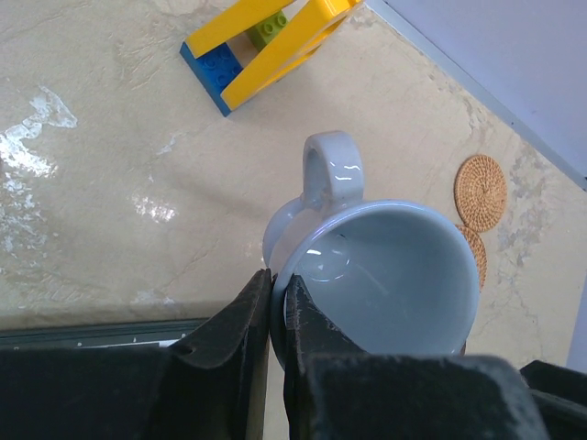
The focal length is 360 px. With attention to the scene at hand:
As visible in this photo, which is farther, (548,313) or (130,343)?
(548,313)

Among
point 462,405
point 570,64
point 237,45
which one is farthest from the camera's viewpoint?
point 570,64

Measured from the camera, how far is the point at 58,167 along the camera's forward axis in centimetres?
25.9

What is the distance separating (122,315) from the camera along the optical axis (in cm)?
27.9

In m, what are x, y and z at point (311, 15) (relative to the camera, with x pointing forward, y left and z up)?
(0.202, -0.007, 0.119)

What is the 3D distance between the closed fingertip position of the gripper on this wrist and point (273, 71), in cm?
16.2

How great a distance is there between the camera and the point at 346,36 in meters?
0.371

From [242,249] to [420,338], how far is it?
0.198m

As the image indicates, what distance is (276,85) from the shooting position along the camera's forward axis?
1.103ft

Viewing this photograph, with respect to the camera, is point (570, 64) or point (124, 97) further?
point (570, 64)

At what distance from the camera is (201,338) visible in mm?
82

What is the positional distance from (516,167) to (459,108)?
0.446 feet

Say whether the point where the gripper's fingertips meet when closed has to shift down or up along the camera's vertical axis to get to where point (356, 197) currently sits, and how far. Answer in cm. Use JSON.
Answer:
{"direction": "up", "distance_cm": 3.4}

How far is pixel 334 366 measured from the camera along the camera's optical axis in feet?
0.109

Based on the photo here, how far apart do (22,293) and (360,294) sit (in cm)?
23.9

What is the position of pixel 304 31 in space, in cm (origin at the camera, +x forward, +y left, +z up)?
(21.2, -0.3, 11.4)

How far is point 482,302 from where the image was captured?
1.552 ft

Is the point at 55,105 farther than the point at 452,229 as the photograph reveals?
Yes

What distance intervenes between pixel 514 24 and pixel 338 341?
1.485 feet

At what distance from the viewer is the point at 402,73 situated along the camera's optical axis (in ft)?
1.330

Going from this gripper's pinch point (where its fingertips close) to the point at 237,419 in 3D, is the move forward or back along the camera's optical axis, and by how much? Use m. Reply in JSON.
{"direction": "back", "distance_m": 0.092}

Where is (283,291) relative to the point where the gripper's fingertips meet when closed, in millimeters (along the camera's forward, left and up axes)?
(-26, -3, 1)

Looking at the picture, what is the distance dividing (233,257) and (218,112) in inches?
5.04

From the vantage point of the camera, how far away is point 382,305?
0.563 ft

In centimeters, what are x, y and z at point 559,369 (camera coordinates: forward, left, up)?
(16.6, -12.2, -6.9)

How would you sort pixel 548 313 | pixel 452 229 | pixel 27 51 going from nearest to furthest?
pixel 452 229 < pixel 27 51 < pixel 548 313

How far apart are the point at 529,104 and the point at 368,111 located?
0.901 feet
